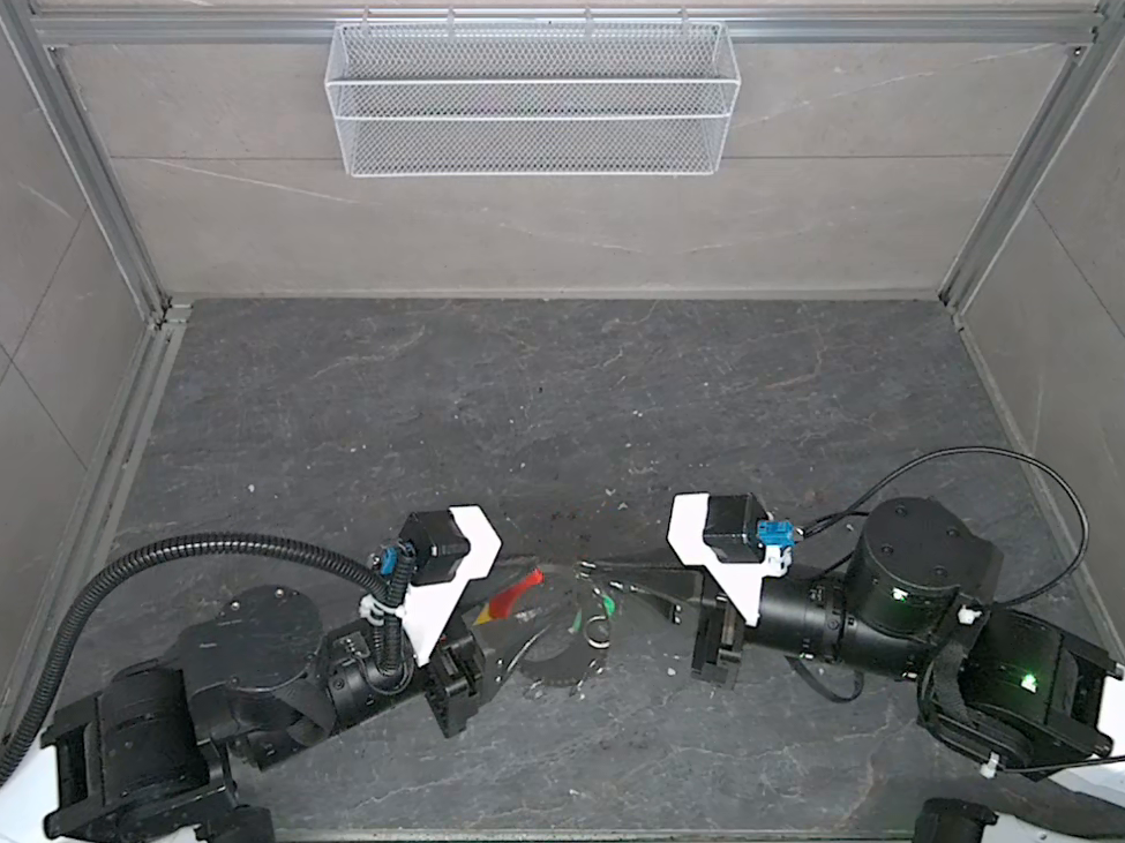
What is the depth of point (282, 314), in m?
1.217
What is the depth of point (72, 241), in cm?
105.9
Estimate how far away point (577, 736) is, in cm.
84.3
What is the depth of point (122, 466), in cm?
107.6
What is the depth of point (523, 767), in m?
0.827
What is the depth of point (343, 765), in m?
0.828
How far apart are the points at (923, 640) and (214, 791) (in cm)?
40.1
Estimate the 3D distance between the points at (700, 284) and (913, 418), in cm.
34.8
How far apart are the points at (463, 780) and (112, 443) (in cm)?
65.4
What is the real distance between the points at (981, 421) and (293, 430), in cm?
89.5
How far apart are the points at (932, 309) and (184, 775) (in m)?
1.177
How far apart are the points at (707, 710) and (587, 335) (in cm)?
52.5
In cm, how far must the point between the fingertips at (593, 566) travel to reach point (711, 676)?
10.0
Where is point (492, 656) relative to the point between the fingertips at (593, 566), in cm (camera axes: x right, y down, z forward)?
-6.6, 3.4, -7.6
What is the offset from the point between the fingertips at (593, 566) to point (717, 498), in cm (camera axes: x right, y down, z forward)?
6.0, -6.0, -9.6
